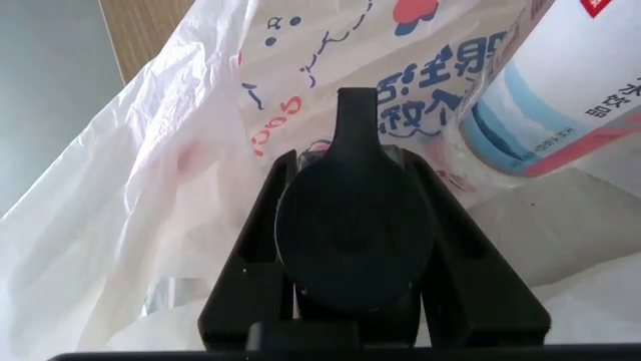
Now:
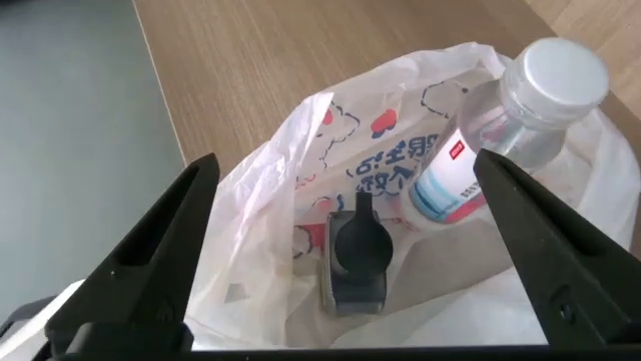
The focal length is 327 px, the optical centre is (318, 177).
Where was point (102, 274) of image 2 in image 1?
on the gripper
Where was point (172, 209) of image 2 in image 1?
on the gripper
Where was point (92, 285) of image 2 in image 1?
on the gripper
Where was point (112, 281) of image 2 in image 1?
on the gripper
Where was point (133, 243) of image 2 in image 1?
on the gripper
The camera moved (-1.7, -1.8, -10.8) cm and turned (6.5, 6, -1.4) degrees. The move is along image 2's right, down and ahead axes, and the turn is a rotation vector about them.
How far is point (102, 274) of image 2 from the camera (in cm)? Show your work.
Same point in image 1: it moves with the camera, so can't triangulate
Estimated depth ≈ 7.2 cm
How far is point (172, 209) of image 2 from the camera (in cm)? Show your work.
Same point in image 1: it moves with the camera, so can't triangulate
Estimated depth ≈ 9.5 cm
